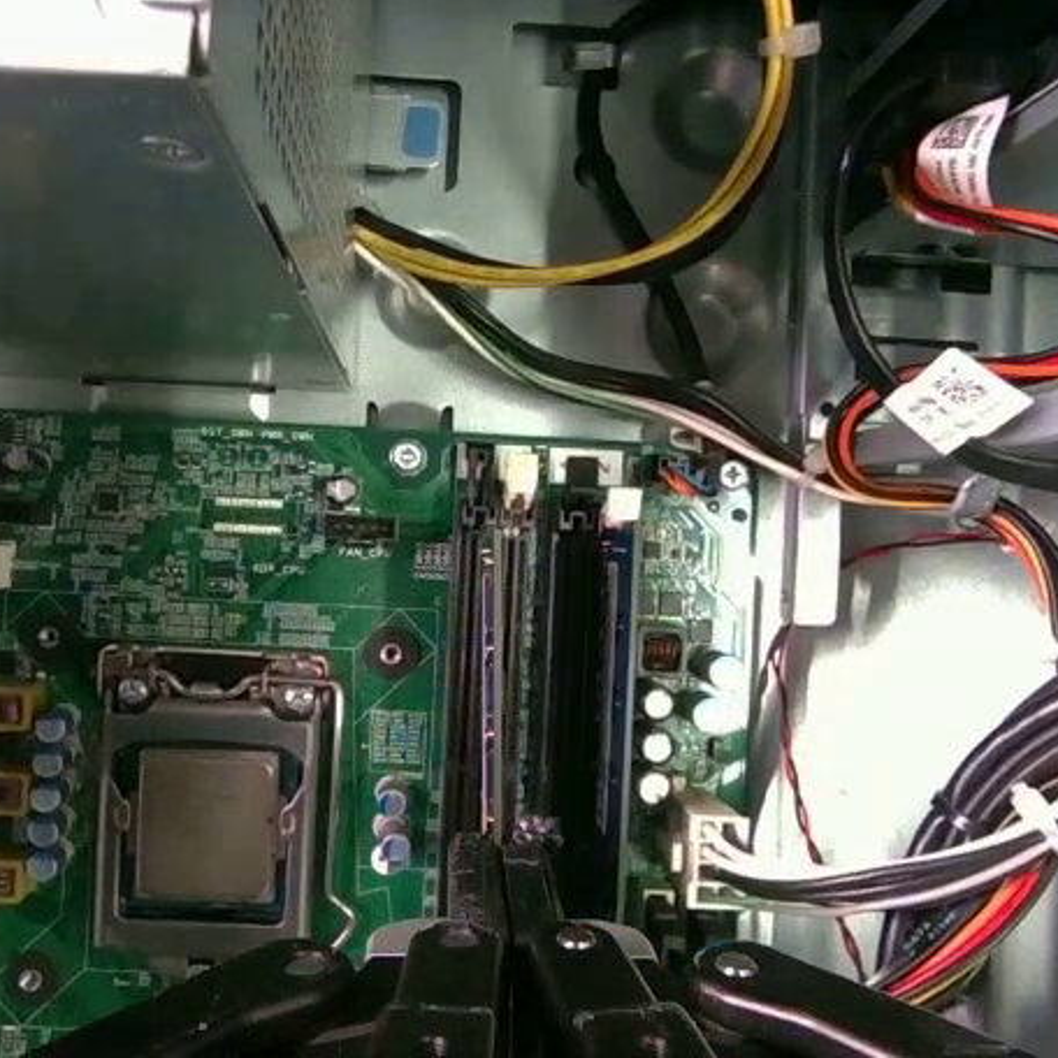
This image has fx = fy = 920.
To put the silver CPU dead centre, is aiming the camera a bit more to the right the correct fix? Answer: no
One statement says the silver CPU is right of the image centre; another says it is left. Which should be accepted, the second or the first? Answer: the second
